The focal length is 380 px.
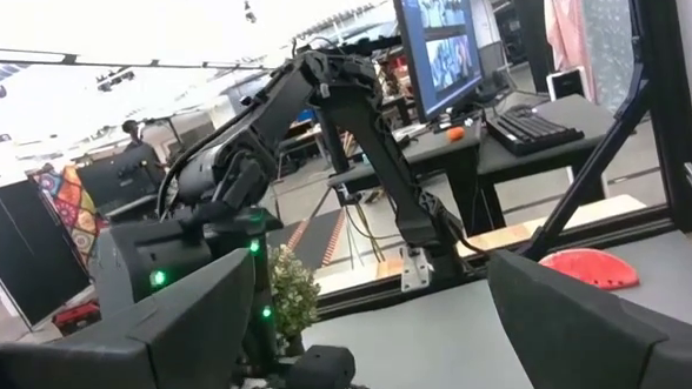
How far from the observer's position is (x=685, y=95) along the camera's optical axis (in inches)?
20.11

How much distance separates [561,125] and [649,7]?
578mm

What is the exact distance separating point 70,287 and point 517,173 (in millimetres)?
4245

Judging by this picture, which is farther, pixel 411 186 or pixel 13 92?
pixel 13 92

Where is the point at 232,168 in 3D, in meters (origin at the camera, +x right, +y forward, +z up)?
(-0.091, 0.302, 0.021)

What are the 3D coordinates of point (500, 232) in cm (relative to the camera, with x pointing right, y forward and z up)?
(30.6, 75.8, -7.5)

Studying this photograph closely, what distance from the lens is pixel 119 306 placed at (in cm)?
25.2

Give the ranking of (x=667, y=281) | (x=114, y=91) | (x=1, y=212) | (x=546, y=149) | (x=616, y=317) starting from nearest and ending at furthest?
1. (x=616, y=317)
2. (x=667, y=281)
3. (x=546, y=149)
4. (x=1, y=212)
5. (x=114, y=91)

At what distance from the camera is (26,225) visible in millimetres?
3482

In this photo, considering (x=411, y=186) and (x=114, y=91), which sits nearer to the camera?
(x=411, y=186)

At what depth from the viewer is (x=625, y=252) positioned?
567 millimetres

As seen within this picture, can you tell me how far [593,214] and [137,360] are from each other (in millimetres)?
795

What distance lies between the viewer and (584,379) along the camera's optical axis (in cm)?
7.2

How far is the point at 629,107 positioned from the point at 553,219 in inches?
7.25

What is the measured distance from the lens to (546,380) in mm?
82

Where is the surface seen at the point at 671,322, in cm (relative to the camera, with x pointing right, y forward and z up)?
(5.6, 6.6, -2.2)

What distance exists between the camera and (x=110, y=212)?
142.33 inches

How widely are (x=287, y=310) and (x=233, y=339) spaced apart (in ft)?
1.38

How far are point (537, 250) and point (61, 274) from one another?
434.7 cm

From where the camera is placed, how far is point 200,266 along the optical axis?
278 mm

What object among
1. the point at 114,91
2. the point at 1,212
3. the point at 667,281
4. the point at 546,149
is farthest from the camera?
the point at 114,91

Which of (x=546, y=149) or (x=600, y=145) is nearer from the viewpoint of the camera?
(x=600, y=145)

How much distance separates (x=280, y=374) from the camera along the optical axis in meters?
0.31
